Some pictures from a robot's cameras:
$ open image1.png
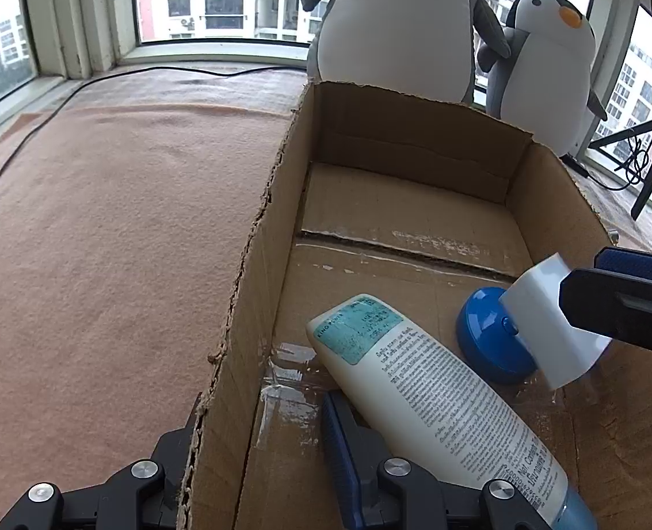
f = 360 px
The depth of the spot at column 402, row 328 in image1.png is 124 mm.
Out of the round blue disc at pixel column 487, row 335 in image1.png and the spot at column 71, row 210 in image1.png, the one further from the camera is the spot at column 71, row 210 in image1.png.
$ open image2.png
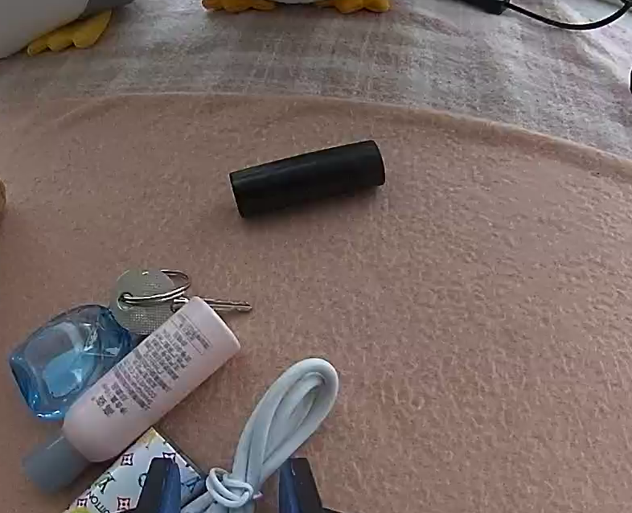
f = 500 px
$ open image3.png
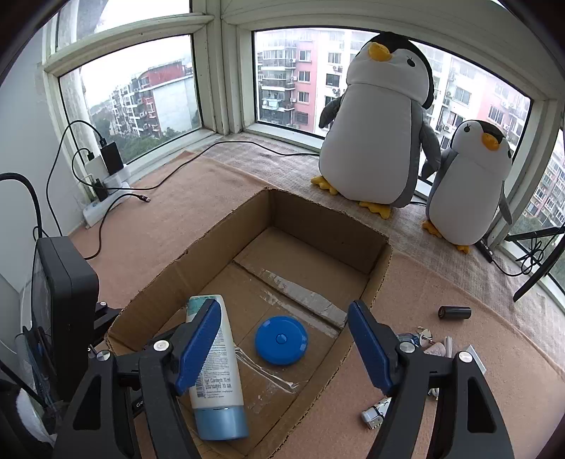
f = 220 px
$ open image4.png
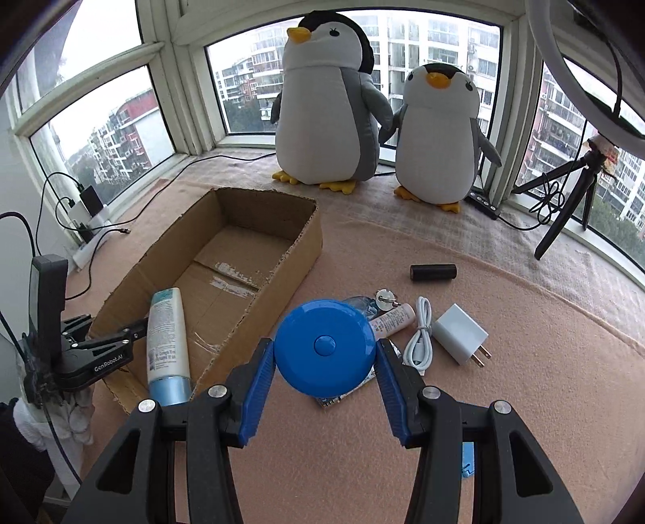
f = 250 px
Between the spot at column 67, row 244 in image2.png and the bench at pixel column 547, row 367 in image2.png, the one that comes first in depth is the bench at pixel column 547, row 367 in image2.png.
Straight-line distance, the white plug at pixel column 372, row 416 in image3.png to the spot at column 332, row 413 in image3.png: 38 mm.
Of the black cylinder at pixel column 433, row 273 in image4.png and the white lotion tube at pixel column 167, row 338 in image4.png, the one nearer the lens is the white lotion tube.
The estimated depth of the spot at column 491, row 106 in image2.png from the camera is 205 mm.
